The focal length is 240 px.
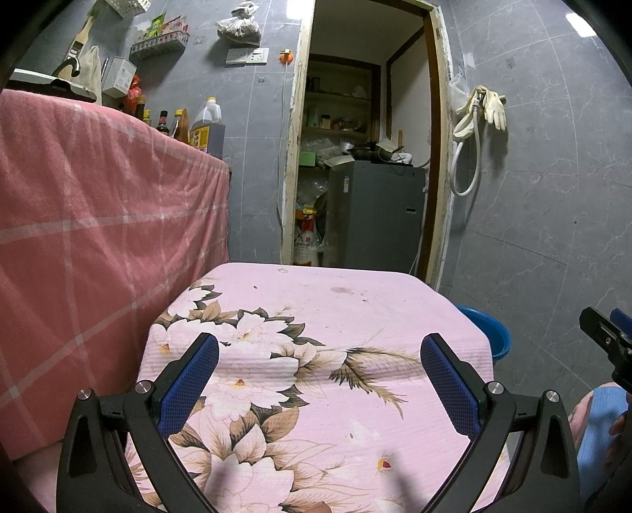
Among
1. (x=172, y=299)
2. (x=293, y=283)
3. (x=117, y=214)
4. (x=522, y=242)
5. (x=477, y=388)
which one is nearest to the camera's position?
(x=477, y=388)

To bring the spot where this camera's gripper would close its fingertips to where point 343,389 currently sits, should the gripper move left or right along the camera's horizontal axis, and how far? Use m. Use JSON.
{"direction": "right", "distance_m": 0.025}

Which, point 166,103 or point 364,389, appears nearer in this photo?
point 364,389

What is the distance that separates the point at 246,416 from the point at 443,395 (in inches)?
5.97

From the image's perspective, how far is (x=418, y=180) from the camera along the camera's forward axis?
4.409ft

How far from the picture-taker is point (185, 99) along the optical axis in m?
0.69

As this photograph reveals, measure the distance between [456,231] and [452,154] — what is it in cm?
37.0

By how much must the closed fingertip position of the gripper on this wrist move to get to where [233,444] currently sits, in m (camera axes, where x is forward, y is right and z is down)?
(0.002, -0.060, 0.094)

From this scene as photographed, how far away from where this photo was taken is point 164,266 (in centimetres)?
32.8

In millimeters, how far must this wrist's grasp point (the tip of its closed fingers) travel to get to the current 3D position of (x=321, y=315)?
193

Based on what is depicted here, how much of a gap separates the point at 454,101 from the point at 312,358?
119.5 cm

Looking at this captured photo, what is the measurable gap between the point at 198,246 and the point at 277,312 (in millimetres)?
292

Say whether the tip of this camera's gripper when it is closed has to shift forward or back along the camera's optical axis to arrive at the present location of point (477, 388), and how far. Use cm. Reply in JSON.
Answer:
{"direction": "back", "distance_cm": 6.9}

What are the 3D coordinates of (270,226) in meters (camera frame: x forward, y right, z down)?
(0.917, -0.181, -0.153)

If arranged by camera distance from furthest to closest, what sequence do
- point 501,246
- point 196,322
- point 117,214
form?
point 501,246, point 196,322, point 117,214

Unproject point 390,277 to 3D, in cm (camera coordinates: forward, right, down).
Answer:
(51.2, 15.9, 2.5)

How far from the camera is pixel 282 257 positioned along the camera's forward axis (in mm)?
965

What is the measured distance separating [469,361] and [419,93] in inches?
71.91

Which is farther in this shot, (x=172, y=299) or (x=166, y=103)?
(x=166, y=103)

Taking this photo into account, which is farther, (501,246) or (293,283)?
(501,246)

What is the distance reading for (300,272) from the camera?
50.5 cm

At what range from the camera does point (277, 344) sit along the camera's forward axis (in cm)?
24.4

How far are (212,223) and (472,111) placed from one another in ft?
3.63

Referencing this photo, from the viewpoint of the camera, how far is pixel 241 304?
0.34 meters

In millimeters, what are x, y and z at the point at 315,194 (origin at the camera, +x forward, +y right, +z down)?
(2052, -13, -624)

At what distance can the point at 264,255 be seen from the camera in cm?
94.7

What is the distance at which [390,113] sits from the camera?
1810 mm
